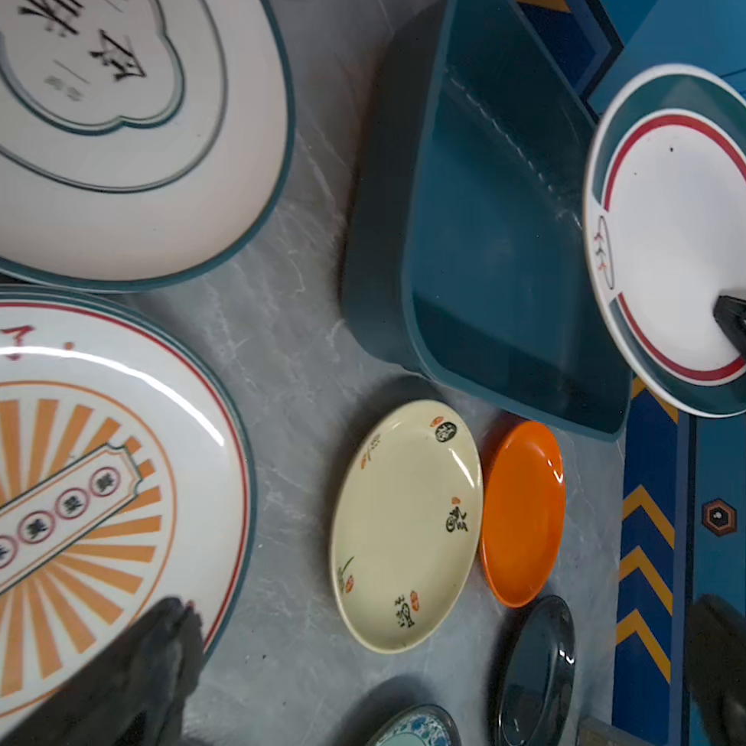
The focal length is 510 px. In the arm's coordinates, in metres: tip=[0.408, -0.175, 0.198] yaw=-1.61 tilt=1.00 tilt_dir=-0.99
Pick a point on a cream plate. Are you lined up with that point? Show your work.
Cream plate: at (410, 503)
Spot straight below the gripper: (71, 484)
Error right in the picture ≈ 0.204 m
Error up in the picture ≈ -0.048 m
Picture right, in the arm's axes = (cos(yaw), sin(yaw)) = (cos(-1.61), sin(-1.61)) = (-0.039, -0.999)
Picture up, in the arm's axes = (-sin(yaw), cos(yaw)) = (0.999, -0.039)
Move = error right × picture right + error up × picture up = 0.204 × (-0.039, -0.999) + (-0.048) × (0.999, -0.039) = (-0.056, -0.202) m
Target = tip + move = (0.408, -0.175) + (-0.056, -0.202) = (0.352, -0.377) m
Length of the move = √((-0.056)² + (-0.202)²) = 0.210 m
Lined up (within 0.02 m)? 0.210 ≥ 0.02, so no
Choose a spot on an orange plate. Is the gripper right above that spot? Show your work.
Orange plate: at (528, 477)
Spot straight below the gripper: (71, 484)
Error right in the picture ≈ 0.361 m
Error up in the picture ≈ -0.057 m
Picture right, in the arm's axes = (cos(yaw), sin(yaw)) = (cos(-1.61), sin(-1.61)) = (-0.039, -0.999)
Picture up, in the arm's axes = (-sin(yaw), cos(yaw)) = (0.999, -0.039)
Move = error right × picture right + error up × picture up = 0.361 × (-0.039, -0.999) + (-0.057) × (0.999, -0.039) = (-0.071, -0.358) m
Target = tip + move = (0.408, -0.175) + (-0.071, -0.358) = (0.337, -0.533) m
Length of the move = √((-0.071)² + (-0.358)²) = 0.365 m
Lined up (within 0.02 m)? 0.365 ≥ 0.02, so no
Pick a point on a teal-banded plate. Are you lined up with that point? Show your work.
Teal-banded plate: at (691, 203)
Spot straight below the gripper: (71, 484)
Error right in the picture ≈ 0.253 m
Error up in the picture ≈ 0.133 m
Picture right, in the arm's axes = (cos(yaw), sin(yaw)) = (cos(-1.61), sin(-1.61)) = (-0.039, -0.999)
Picture up, in the arm's axes = (-sin(yaw), cos(yaw)) = (0.999, -0.039)
Move = error right × picture right + error up × picture up = 0.253 × (-0.039, -0.999) + 0.133 × (0.999, -0.039) = (0.123, -0.258) m
Target = tip + move = (0.408, -0.175) + (0.123, -0.258) = (0.531, -0.433) m
Length of the move = √(0.123² + (-0.258)²) = 0.286 m
Lined up (within 0.02 m)? 0.286 ≥ 0.02, so no
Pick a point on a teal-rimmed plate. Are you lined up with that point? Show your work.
Teal-rimmed plate: at (17, 50)
Spot straight below the gripper: (71, 484)
Error right in the picture ≈ -0.023 m
Error up in the picture ≈ 0.155 m
Picture right, in the arm's axes = (cos(yaw), sin(yaw)) = (cos(-1.61), sin(-1.61)) = (-0.039, -0.999)
Picture up, in the arm's axes = (-sin(yaw), cos(yaw)) = (0.999, -0.039)
Move = error right × picture right + error up × picture up = -0.023 × (-0.039, -0.999) + 0.155 × (0.999, -0.039) = (0.156, 0.017) m
Target = tip + move = (0.408, -0.175) + (0.156, 0.017) = (0.564, -0.158) m
Length of the move = √(0.156² + 0.017²) = 0.157 m
Lined up (within 0.02 m)? 0.157 ≥ 0.02, so no
